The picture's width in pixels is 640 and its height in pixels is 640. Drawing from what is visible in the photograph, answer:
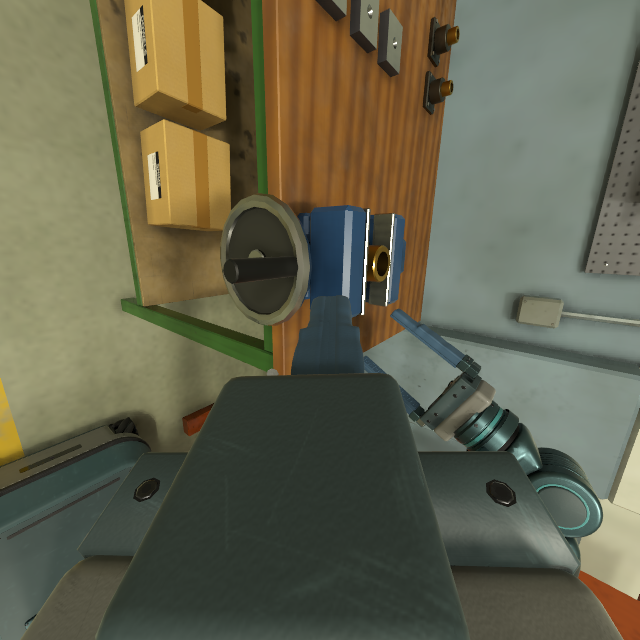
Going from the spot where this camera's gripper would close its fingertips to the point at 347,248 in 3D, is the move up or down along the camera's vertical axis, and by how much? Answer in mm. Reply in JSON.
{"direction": "up", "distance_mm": 73}

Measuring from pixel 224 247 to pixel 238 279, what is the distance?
15.3 cm

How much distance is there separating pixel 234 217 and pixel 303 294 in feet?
0.45

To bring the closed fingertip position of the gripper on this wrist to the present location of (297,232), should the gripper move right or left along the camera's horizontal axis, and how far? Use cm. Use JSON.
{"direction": "left", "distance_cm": 3.0}

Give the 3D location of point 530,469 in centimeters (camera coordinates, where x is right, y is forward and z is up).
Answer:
(21.6, 29.2, -15.3)

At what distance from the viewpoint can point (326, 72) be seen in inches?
18.10

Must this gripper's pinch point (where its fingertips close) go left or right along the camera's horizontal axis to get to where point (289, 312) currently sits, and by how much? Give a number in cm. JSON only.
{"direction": "left", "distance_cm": 4.2}

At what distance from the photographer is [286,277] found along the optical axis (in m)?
0.32

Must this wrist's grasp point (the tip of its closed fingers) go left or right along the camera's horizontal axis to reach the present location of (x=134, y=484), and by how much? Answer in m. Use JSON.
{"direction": "left", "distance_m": 0.045}

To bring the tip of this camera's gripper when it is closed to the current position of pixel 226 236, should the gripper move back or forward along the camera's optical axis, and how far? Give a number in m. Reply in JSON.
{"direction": "forward", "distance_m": 0.200}

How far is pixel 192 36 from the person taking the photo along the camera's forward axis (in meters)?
0.75

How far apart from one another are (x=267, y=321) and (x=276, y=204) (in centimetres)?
13.4

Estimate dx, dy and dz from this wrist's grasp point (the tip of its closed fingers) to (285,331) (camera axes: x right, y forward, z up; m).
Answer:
(-0.066, 0.323, -0.026)

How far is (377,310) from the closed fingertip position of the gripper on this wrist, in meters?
0.61

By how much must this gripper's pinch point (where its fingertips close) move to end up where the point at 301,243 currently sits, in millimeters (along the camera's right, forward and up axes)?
(-26, 125, 72)

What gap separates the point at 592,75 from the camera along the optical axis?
0.77 m

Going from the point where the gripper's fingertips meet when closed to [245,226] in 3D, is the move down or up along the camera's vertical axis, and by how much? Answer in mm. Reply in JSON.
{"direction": "up", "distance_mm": 107}

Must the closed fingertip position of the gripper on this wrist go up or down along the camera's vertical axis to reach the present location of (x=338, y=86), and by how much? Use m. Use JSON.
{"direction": "up", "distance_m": 0.392}

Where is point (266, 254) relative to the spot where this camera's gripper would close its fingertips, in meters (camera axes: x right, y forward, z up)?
(-0.070, 0.166, 0.070)

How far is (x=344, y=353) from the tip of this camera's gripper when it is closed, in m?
0.06
